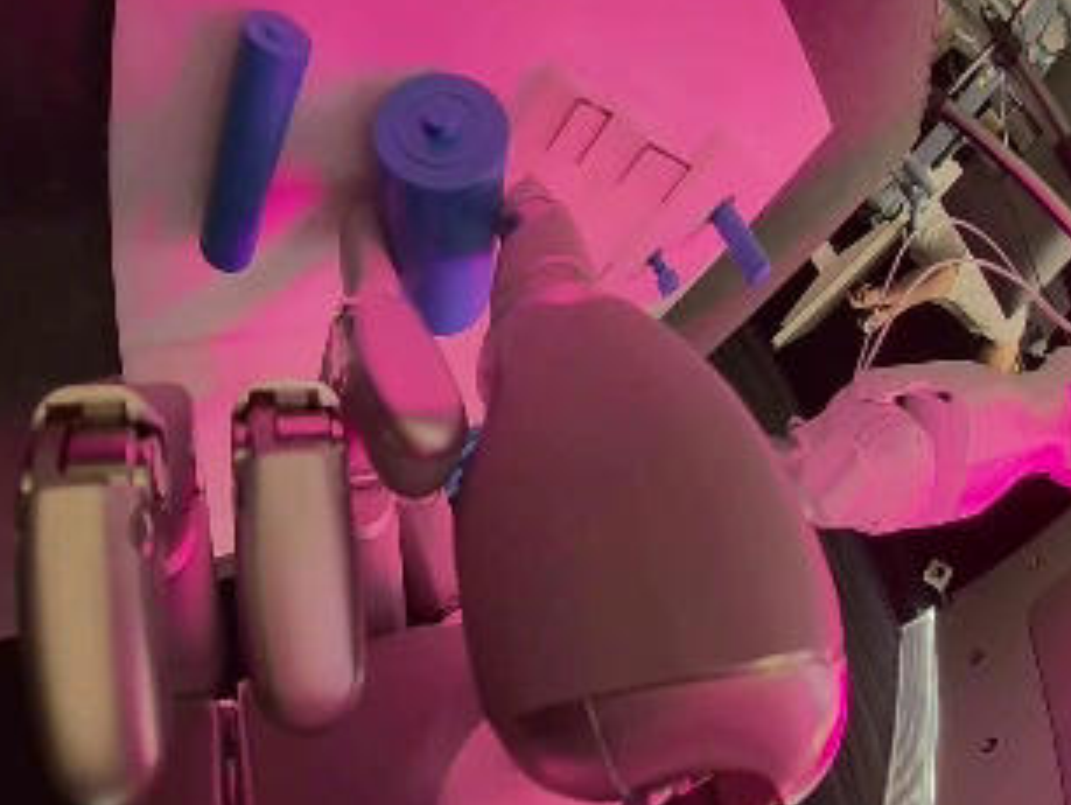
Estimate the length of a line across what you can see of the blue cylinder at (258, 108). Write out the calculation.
True span ≈ 4.8 cm
Endpoints: (219, 266), (282, 14)
Apparent span = √((282 - 219)² + (266 - 14)²) = 260 px
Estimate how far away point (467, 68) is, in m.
0.115
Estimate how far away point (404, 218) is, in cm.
11.2
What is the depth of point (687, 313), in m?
0.439
